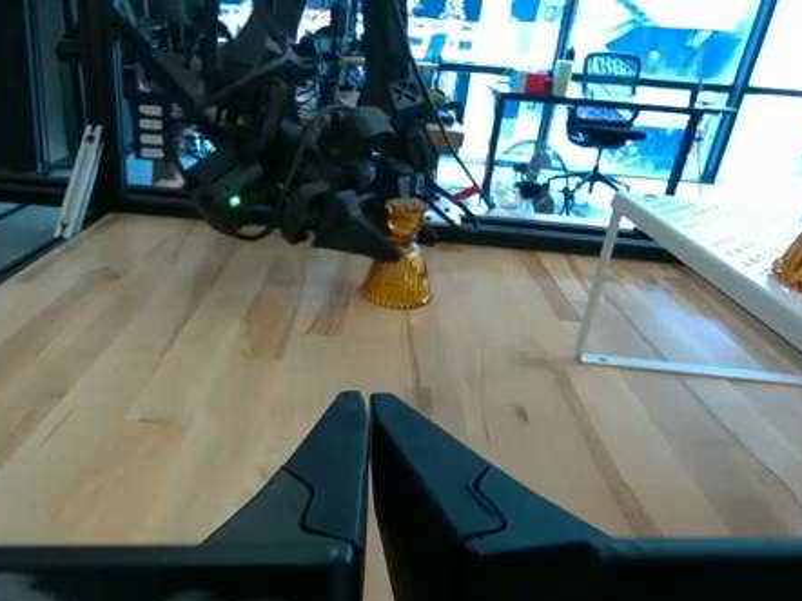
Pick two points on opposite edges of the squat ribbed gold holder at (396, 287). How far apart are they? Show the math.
True span ≈ 9.9 cm
Edge pixels: (395, 198), (395, 307)
Span in pixels = 307 - 198 = 109 px
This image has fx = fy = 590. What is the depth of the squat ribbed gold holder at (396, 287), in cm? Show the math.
Distance = focal length · true span / span in pixels = 590 · 9.9 / 109 = 53.6 cm
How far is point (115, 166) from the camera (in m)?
0.727
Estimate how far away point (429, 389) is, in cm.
42.7
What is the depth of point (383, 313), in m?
0.538
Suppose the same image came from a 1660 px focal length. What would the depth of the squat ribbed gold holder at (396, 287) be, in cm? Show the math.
Distance = focal length · true span / span in pixels = 1660 · 9.9 / 109 = 150.8 cm
